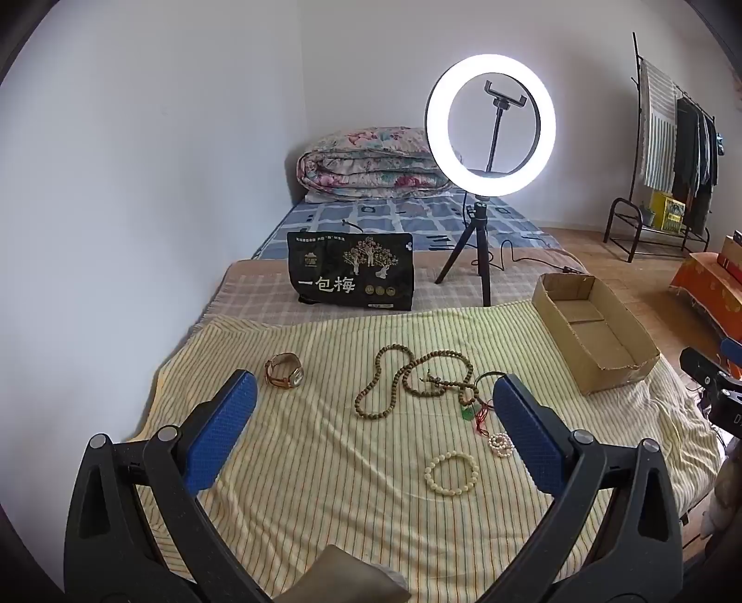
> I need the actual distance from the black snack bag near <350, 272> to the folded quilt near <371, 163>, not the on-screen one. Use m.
0.834 m
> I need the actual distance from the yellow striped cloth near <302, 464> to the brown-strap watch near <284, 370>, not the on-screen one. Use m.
0.157 m
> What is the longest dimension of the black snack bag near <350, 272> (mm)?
238 mm
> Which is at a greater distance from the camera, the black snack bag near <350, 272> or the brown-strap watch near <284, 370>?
the black snack bag
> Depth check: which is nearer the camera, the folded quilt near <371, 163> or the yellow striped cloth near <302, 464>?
the yellow striped cloth
